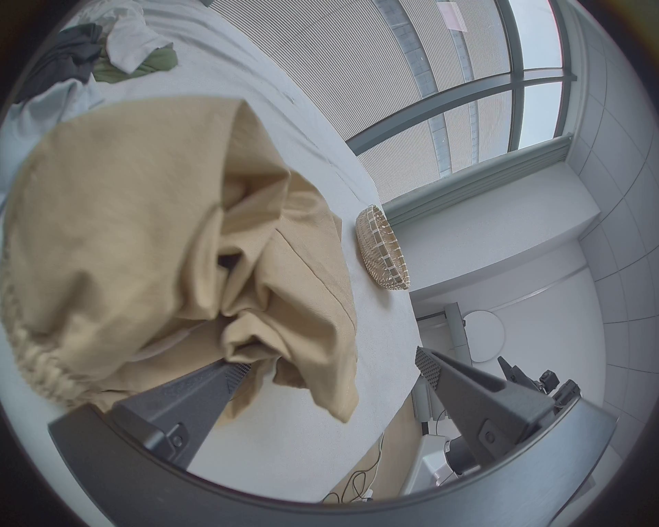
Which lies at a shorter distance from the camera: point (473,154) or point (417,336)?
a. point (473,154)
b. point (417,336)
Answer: b
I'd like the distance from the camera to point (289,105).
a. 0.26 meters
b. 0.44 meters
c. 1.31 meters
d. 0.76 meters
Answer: b
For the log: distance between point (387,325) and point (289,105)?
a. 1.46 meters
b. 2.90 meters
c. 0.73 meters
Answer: c
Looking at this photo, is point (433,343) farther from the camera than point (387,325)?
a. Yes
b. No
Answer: a
